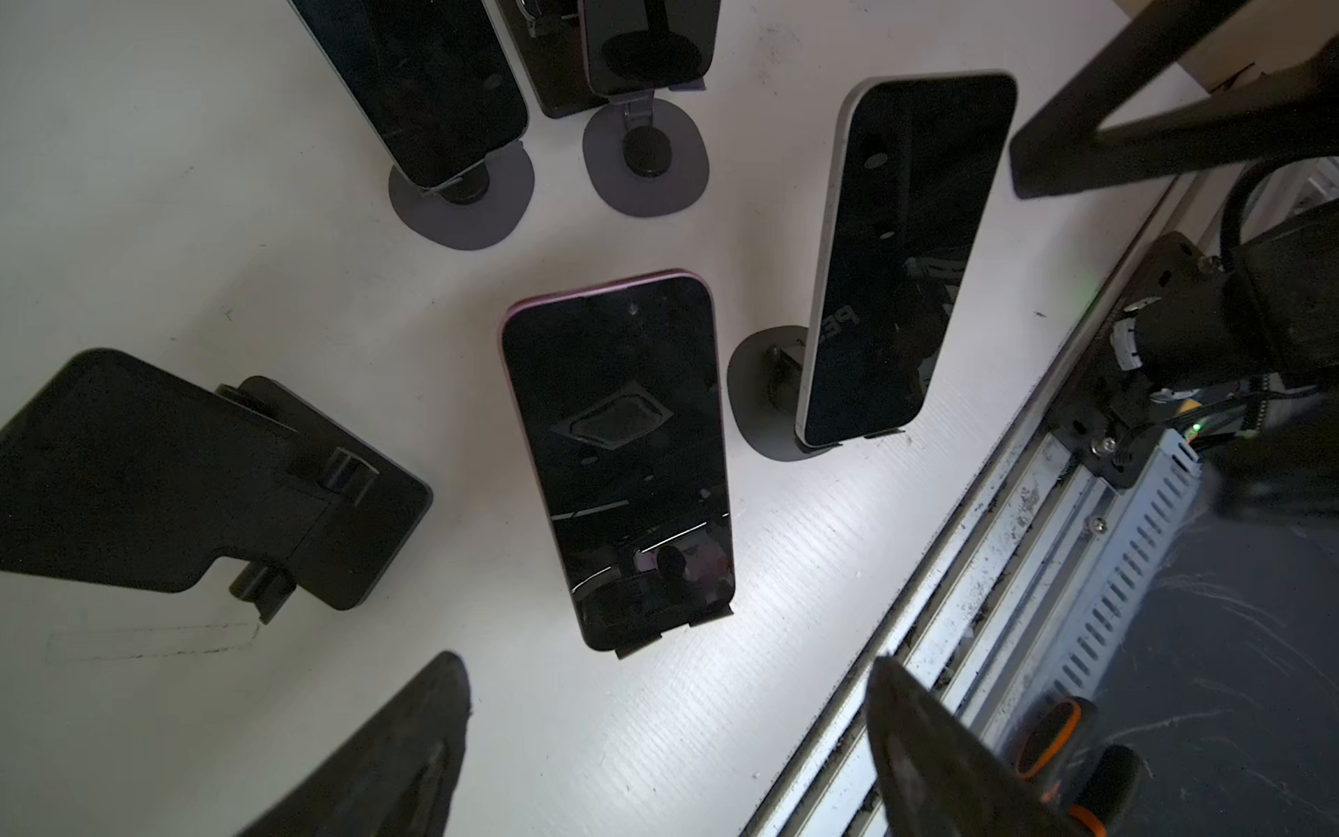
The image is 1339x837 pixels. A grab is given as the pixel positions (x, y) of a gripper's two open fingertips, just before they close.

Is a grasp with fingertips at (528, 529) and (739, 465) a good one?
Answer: Yes

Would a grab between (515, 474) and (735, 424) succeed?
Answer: Yes

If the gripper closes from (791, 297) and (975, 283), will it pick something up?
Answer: Yes

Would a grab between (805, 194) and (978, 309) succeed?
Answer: No

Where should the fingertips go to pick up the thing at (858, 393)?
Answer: [[792, 289], [977, 276]]

